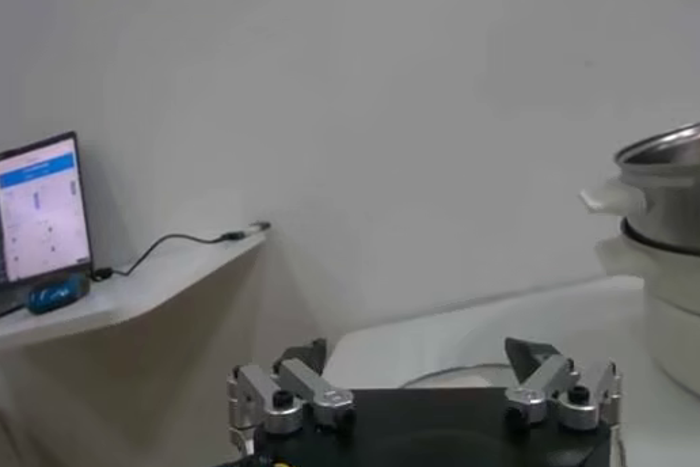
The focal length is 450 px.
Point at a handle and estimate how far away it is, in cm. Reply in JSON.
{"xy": [613, 198], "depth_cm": 40.0}
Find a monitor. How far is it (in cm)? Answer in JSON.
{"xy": [23, 242], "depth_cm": 76.5}
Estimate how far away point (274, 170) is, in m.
0.736
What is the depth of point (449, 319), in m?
0.699
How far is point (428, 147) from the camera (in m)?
0.692
